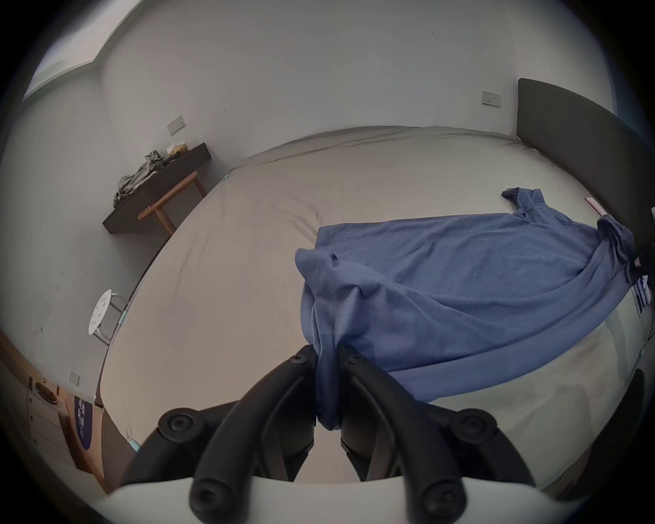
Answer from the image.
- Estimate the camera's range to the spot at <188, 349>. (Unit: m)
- 0.267 meters
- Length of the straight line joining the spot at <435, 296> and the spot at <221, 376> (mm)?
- 319 millimeters
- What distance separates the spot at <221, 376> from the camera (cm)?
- 22.9 centimeters
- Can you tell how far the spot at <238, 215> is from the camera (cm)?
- 54.4 centimeters
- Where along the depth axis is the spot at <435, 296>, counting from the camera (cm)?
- 21.8 centimeters
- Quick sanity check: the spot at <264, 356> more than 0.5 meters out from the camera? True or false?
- false
